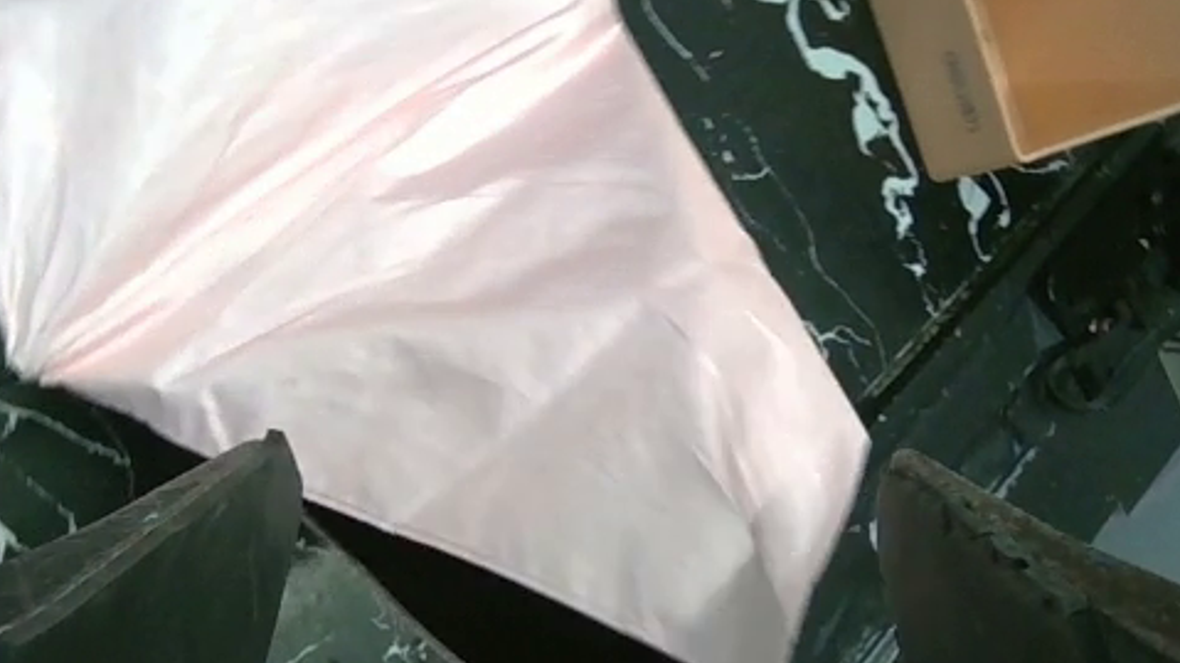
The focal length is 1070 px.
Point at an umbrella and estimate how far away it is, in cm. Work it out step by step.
Position in the image: (348, 210)
Opposite edges: (12, 366), (633, 43)
Span in pixels = sqrt((633 - 12)^2 + (366 - 43)^2) = 700 px
Real span ≈ 14.2 cm
Depth = focal length * real span / span in pixels = 1070 * 14.2 / 700 = 21.7 cm
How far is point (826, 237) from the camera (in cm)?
39.4
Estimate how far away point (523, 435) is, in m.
0.199
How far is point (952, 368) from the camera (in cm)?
42.4
